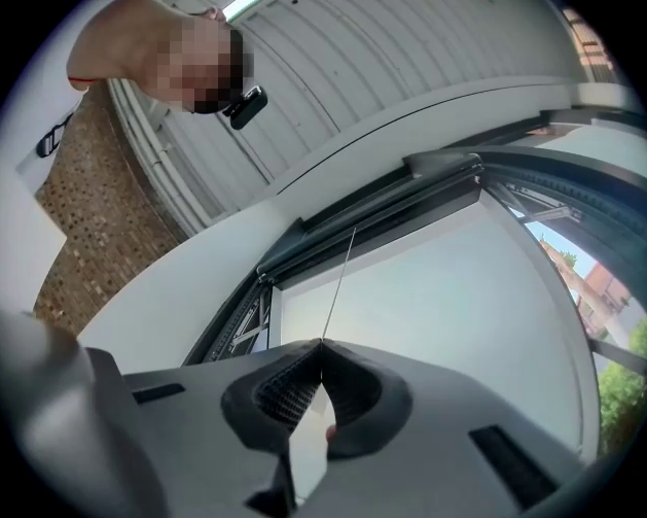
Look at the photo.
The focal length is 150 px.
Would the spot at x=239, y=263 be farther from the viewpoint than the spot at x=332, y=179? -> no
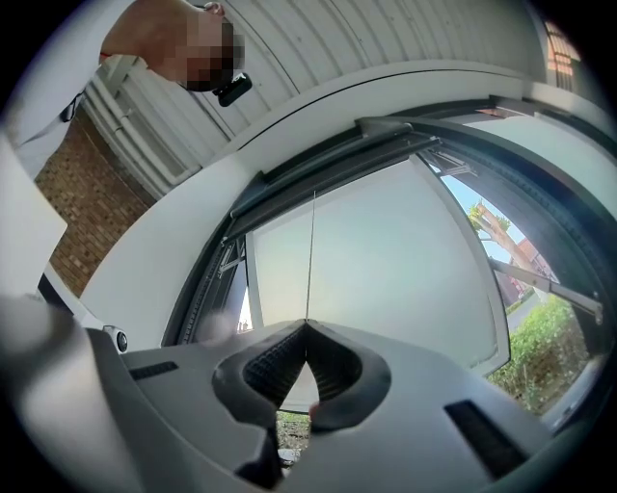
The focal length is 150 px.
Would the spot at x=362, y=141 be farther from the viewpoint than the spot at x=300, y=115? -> no
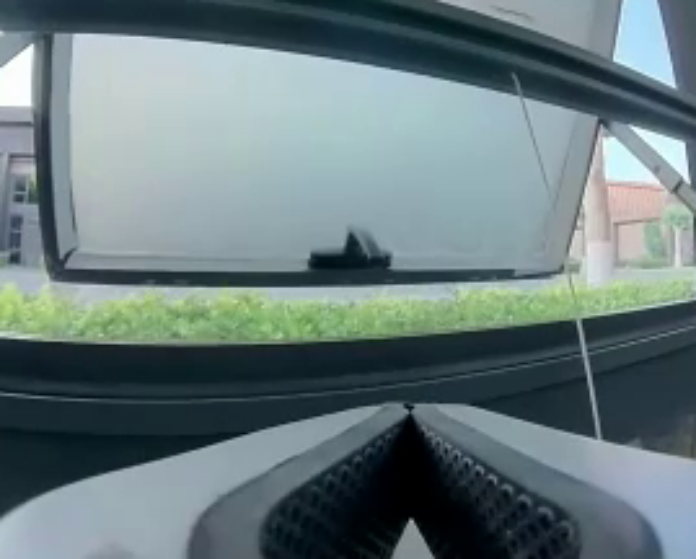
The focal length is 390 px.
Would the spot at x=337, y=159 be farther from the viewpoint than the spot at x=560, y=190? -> no
